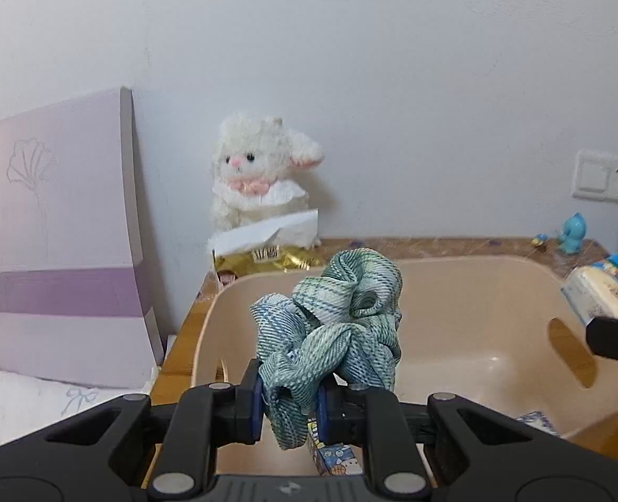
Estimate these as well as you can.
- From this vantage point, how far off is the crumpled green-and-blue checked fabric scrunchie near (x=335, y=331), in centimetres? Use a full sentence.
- From the lens, the crumpled green-and-blue checked fabric scrunchie near (x=335, y=331) is about 12.8 cm away.
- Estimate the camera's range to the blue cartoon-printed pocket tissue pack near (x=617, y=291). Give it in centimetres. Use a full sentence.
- From where the picture was taken, the blue cartoon-printed pocket tissue pack near (x=617, y=291) is about 15.1 cm away.
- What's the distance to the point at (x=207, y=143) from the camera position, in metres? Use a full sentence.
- Measured from the camera, the point at (x=207, y=143) is 0.613 m away.
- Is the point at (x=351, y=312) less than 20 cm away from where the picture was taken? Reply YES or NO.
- YES
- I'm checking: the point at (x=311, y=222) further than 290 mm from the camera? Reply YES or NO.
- YES
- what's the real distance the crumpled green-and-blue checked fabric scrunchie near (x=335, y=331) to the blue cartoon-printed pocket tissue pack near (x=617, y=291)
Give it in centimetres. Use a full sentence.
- The distance from the crumpled green-and-blue checked fabric scrunchie near (x=335, y=331) to the blue cartoon-printed pocket tissue pack near (x=617, y=291) is 14.7 cm.
